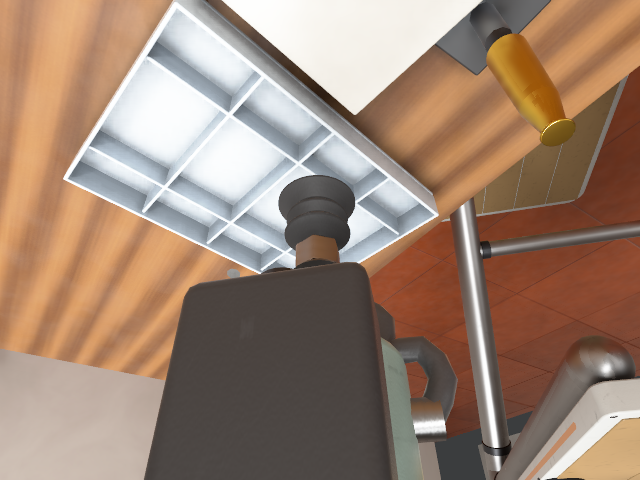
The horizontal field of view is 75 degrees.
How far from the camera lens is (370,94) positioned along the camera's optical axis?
0.29 metres

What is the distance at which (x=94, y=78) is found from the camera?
29.9 centimetres

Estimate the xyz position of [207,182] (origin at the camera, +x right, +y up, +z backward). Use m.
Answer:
(-0.100, 0.051, -0.371)

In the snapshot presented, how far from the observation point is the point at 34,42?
279 millimetres

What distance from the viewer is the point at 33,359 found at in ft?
7.01

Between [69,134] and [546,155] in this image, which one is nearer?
[69,134]

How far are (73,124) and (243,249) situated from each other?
0.19 metres

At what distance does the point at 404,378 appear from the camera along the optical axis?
0.09 metres

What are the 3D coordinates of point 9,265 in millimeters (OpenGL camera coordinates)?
(-347, -28, -466)

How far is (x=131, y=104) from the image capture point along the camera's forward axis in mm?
310

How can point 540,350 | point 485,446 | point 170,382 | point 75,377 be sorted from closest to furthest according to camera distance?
1. point 170,382
2. point 485,446
3. point 75,377
4. point 540,350

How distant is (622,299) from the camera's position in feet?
6.74

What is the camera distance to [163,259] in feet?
1.52

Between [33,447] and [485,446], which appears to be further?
[33,447]

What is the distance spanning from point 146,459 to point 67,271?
6.929ft

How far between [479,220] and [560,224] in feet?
1.07

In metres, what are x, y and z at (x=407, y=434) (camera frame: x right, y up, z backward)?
(0.017, -0.037, -0.079)

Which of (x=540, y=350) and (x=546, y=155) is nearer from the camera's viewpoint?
(x=546, y=155)

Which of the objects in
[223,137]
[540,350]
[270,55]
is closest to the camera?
[270,55]

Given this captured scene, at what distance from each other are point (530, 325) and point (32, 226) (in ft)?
7.75

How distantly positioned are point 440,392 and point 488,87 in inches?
11.21

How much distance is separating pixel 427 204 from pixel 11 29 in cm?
32.7

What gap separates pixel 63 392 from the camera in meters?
2.13
